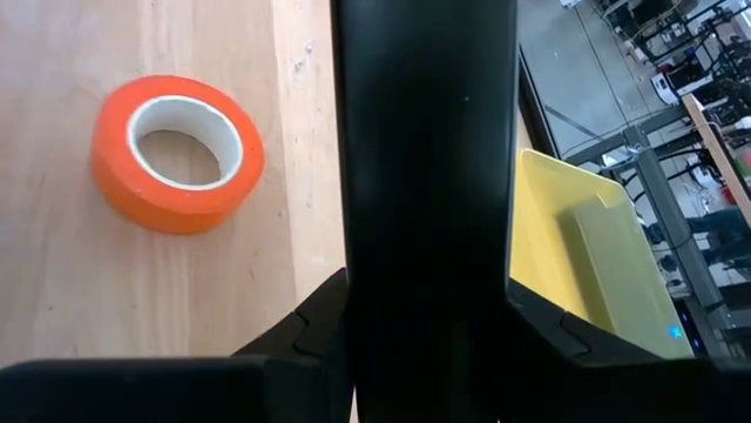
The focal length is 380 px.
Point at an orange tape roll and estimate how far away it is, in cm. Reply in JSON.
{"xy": [160, 103], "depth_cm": 15.0}
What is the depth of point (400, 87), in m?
0.067
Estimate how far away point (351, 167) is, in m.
0.072
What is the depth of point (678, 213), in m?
2.117
